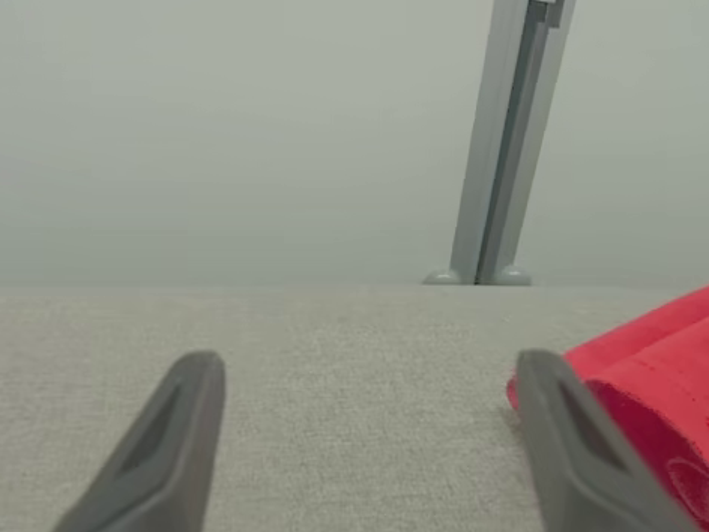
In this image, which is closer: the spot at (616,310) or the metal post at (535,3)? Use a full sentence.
Of the spot at (616,310) and the metal post at (535,3), the one in front from the camera's view is the spot at (616,310).

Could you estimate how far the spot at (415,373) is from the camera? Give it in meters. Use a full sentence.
The spot at (415,373) sits 0.309 m from the camera.

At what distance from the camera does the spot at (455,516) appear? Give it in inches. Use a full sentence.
The z-distance from the camera to the spot at (455,516) is 9.0 in.

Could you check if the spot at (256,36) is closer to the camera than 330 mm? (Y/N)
N

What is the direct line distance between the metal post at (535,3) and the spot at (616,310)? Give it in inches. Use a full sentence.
The distance separating the metal post at (535,3) and the spot at (616,310) is roughly 13.7 in.

